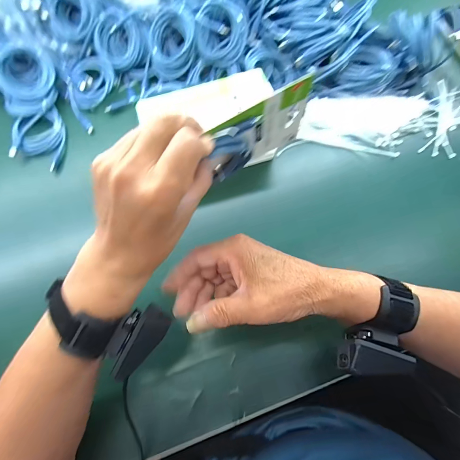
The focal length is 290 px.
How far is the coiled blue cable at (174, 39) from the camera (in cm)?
46.6
